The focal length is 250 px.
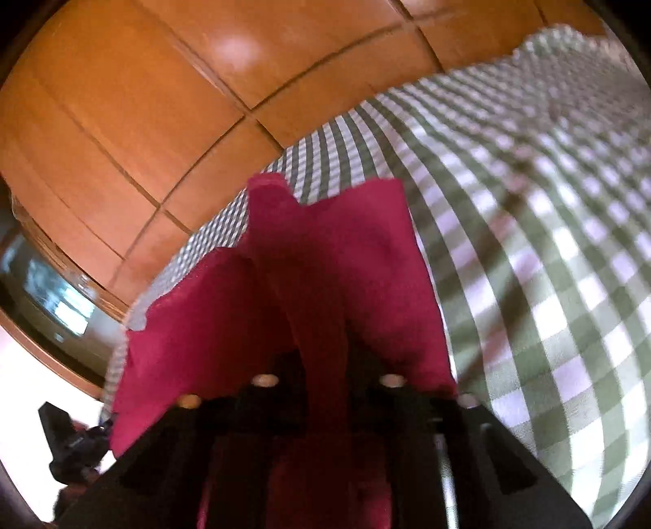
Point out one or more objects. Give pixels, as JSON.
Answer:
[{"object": "checked cover", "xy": [550, 245]}]

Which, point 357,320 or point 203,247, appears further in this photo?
point 203,247

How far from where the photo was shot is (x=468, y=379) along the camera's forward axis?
8.7 centimetres

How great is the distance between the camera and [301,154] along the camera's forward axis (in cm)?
41.5

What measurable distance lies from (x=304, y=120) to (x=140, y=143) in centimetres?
43.3

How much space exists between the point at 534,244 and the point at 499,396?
0.077 metres

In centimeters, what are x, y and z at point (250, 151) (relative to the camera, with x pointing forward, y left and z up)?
(50.0, 16.7, 27.3)

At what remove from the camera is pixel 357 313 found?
13.0 centimetres

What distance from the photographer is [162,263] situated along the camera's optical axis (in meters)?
0.762

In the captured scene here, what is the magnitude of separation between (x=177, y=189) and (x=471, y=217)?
67.3cm

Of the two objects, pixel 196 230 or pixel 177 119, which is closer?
pixel 177 119

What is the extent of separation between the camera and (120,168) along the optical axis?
486 millimetres

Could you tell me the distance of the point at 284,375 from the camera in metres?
0.084

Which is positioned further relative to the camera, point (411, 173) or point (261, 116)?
point (261, 116)

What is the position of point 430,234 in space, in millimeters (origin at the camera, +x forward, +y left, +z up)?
(144, -66, 23)

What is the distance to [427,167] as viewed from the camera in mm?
183

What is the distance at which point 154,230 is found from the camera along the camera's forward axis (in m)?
0.656

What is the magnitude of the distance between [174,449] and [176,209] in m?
0.714
